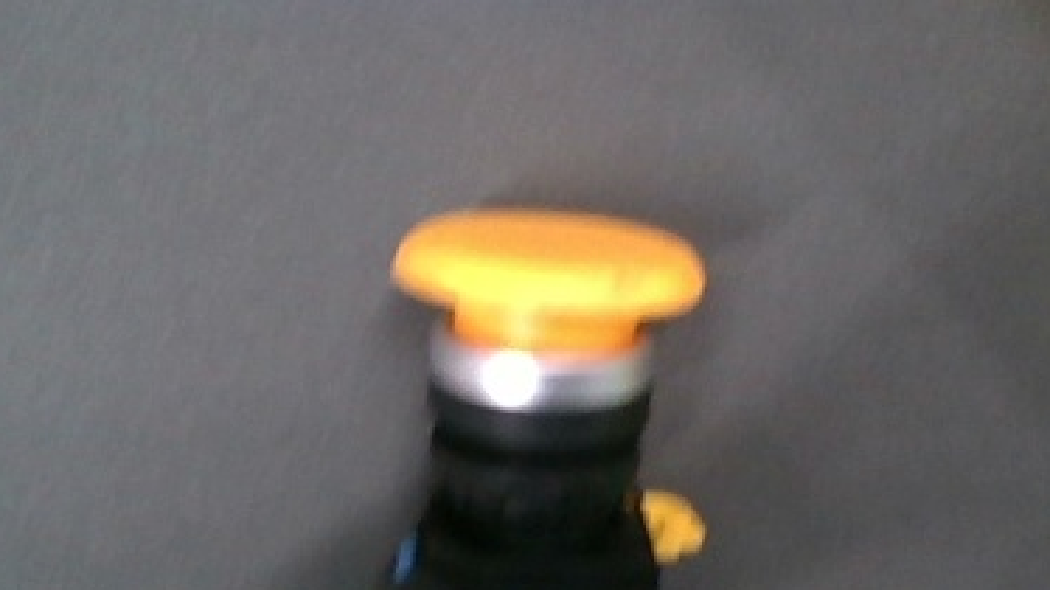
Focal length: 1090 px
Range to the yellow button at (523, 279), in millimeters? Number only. 130
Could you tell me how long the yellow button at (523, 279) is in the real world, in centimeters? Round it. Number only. 4
